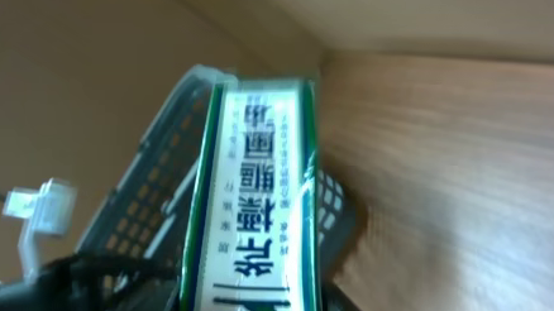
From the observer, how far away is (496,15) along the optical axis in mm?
477

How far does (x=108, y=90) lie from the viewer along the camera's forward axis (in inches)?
31.10

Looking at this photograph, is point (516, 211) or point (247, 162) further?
point (516, 211)

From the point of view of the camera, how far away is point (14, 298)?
28.2 centimetres

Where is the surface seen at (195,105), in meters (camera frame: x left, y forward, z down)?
(0.140, 0.694, -0.086)

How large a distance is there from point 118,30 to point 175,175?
307 mm

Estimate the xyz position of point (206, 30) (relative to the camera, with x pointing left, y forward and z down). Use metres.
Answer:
(0.143, 0.819, -0.252)

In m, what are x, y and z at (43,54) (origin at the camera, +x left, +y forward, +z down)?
(0.440, 0.739, -0.190)

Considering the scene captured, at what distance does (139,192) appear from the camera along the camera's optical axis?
694mm

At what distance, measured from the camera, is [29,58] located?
0.733 metres

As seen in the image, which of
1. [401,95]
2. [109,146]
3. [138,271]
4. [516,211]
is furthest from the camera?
[109,146]

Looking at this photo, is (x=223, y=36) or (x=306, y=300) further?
(x=223, y=36)

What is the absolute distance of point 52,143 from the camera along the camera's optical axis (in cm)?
77.9

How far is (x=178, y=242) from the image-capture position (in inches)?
18.54

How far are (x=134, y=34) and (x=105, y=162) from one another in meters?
0.263

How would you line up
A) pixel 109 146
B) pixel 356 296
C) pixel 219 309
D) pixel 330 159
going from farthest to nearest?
pixel 109 146
pixel 330 159
pixel 356 296
pixel 219 309

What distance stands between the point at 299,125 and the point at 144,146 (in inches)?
24.49

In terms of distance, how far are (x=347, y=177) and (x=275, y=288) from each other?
0.604 m

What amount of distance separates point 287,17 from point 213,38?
16.5 cm

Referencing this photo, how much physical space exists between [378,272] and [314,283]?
0.494 metres

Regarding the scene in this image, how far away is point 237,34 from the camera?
2.753ft

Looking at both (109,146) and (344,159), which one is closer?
(344,159)

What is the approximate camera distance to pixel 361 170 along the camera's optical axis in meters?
0.660
